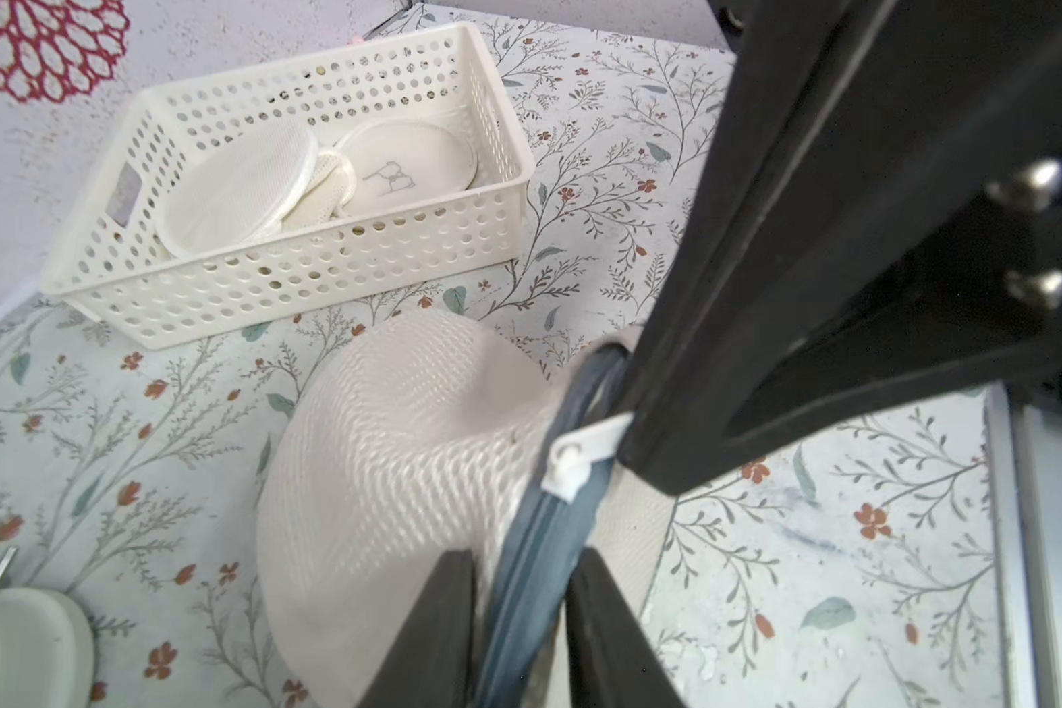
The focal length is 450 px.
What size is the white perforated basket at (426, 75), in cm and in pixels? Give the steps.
Real span ≈ 34.1 cm
Opposite edges: (56, 242), (520, 126)
Span in the image = √((520 - 56)² + (242 - 126)²) = 478 px
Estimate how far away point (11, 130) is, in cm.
40.0
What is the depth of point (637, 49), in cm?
56.3
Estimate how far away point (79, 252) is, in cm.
32.2
